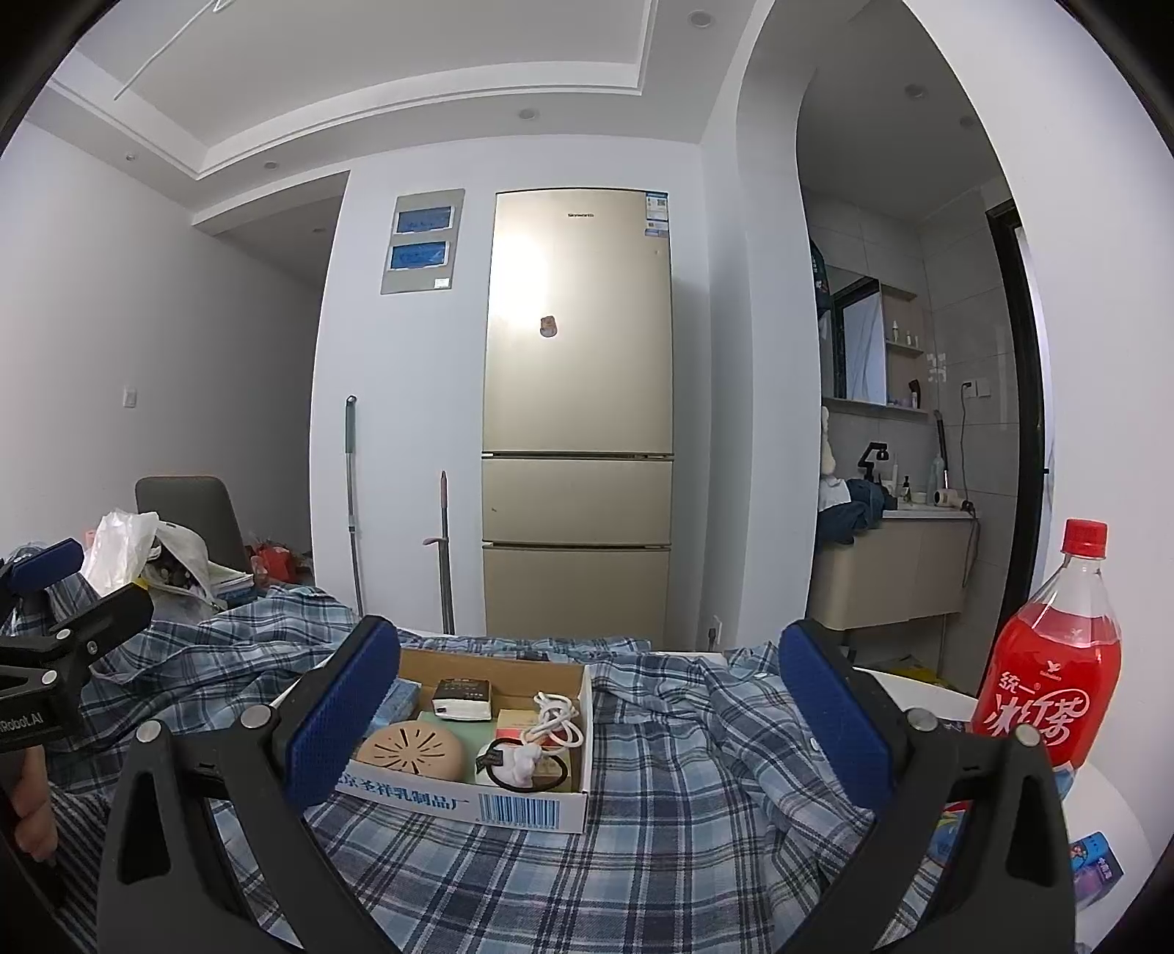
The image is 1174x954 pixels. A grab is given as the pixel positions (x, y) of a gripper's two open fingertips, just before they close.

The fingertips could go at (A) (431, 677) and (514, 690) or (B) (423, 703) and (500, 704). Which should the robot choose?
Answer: B

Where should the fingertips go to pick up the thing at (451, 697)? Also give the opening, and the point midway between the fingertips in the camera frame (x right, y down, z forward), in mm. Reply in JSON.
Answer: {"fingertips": [[414, 696], [513, 696]], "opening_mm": 87, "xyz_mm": [-104, 176, 345]}

